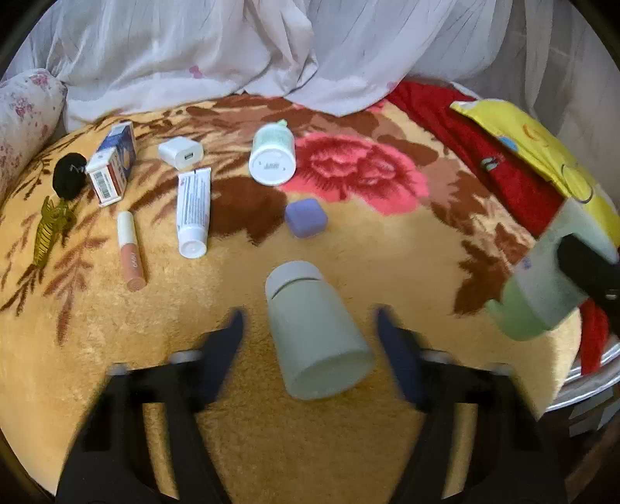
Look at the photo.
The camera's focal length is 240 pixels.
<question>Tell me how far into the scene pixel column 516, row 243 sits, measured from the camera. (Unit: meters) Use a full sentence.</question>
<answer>Pixel column 516, row 243 lies at roughly 0.232 m from the camera.</answer>
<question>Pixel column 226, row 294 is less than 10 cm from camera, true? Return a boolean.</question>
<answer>false</answer>
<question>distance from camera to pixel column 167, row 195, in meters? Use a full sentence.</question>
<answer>Seen from the camera, pixel column 167, row 195 lies at a depth of 0.208 m.</answer>
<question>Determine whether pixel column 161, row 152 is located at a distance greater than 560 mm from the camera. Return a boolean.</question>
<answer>false</answer>
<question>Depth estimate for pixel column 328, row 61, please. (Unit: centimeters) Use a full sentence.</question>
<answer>The estimated depth of pixel column 328, row 61 from the camera is 37.6 cm.</answer>
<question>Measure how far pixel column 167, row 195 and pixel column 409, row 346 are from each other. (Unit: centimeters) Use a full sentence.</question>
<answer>distance from pixel column 167, row 195 to pixel column 409, row 346 is roughly 24.4 cm</answer>
